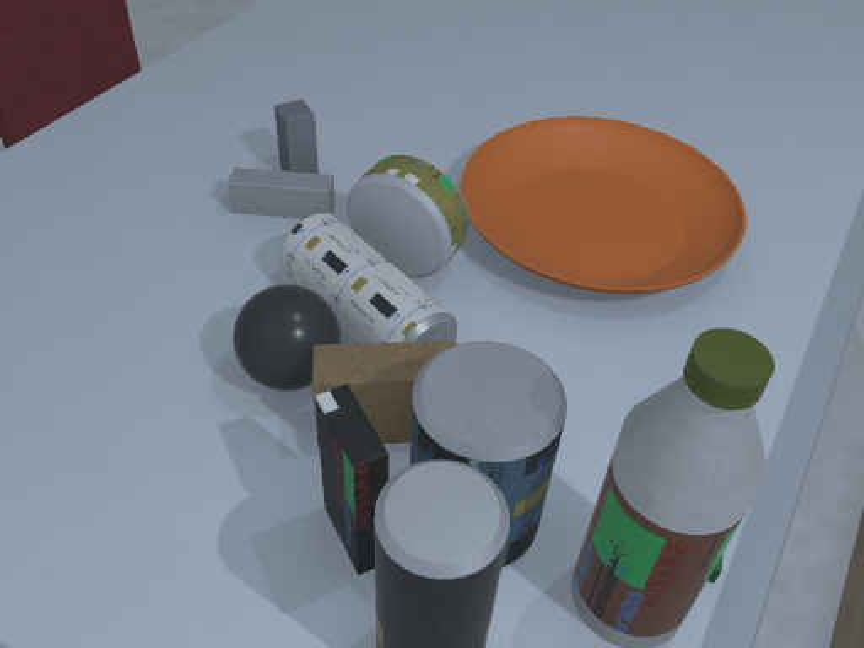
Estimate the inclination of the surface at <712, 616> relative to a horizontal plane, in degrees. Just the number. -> 0
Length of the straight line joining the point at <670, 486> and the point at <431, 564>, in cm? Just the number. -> 10.1
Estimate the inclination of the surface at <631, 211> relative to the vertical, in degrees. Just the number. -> 90
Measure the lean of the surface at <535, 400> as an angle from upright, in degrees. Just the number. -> 90
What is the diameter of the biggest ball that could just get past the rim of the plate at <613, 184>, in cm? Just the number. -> 21.4
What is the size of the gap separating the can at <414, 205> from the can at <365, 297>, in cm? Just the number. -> 0.5
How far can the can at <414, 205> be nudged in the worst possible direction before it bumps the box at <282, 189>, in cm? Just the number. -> 3.3
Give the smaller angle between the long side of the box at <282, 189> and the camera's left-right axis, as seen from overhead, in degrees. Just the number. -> 5
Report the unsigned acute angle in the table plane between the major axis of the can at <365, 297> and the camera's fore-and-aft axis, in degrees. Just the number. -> 43
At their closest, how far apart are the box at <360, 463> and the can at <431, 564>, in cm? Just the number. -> 2.8
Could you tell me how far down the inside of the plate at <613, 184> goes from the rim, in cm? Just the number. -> 2.6
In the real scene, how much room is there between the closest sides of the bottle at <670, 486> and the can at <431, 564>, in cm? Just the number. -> 5.4
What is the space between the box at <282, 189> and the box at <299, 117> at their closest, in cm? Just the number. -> 2.1
